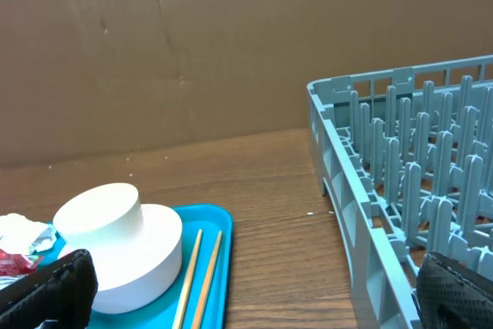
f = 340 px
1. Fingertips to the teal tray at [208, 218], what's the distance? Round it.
Around 33 centimeters, I'd say.
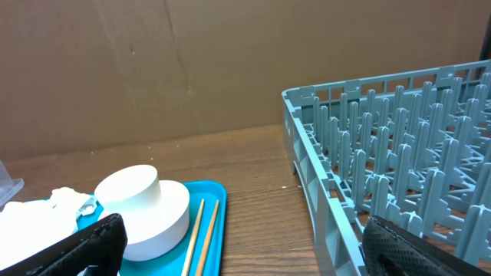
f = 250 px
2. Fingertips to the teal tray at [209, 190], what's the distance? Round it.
Around 33 centimeters, I'd say.
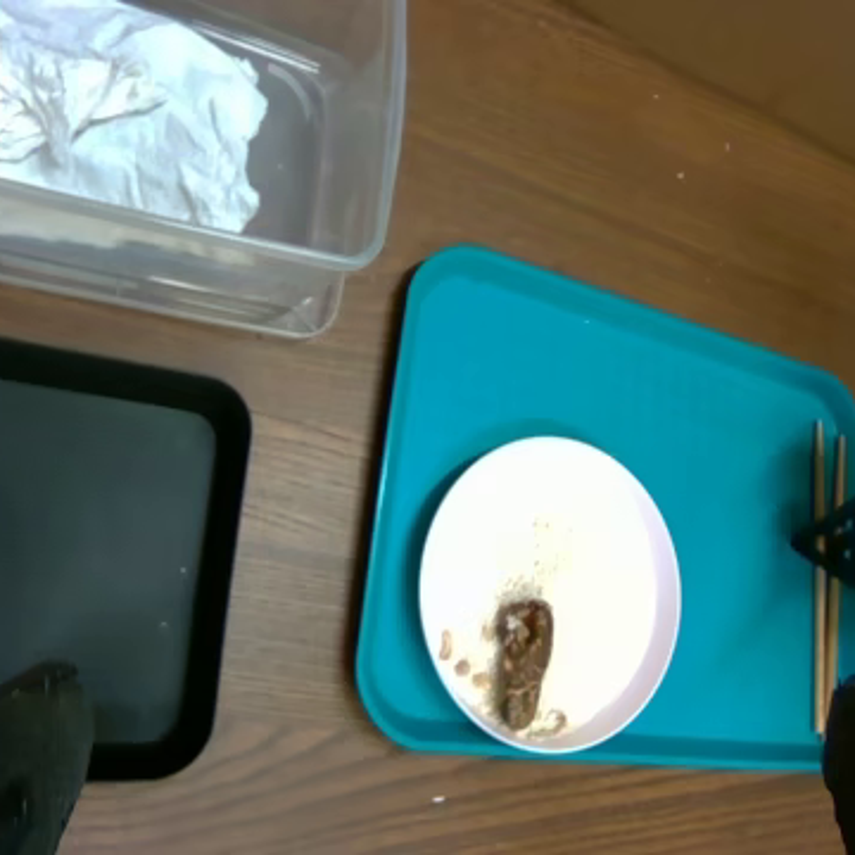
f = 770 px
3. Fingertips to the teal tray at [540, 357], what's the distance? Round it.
Around 43 centimeters, I'd say.
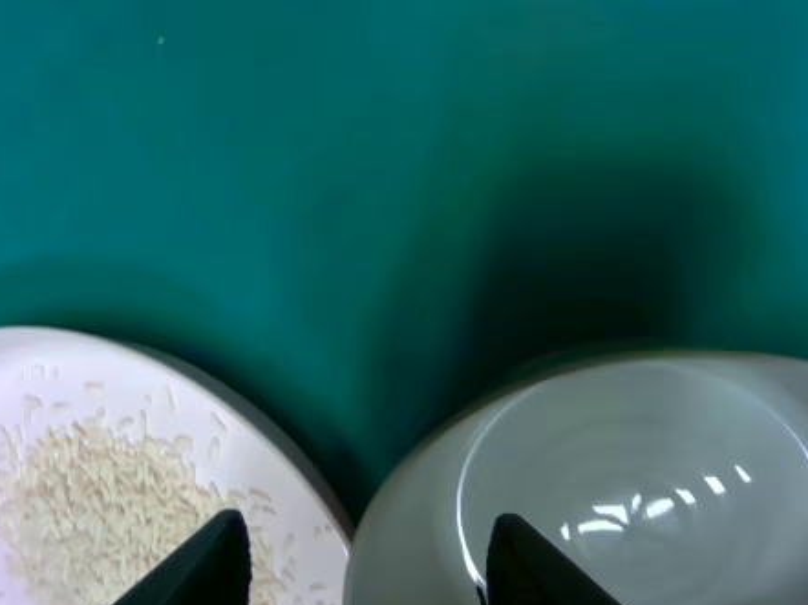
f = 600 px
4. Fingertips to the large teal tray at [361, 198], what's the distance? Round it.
Around 8 centimeters, I'd say.
